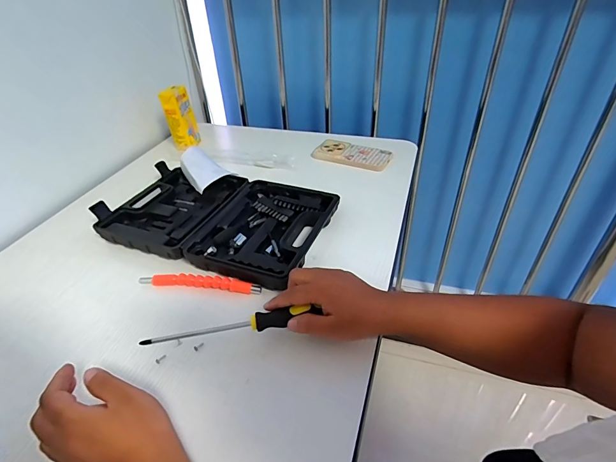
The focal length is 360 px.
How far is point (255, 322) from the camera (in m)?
0.39
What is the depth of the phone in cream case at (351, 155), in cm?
75.5
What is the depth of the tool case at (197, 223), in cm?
57.8
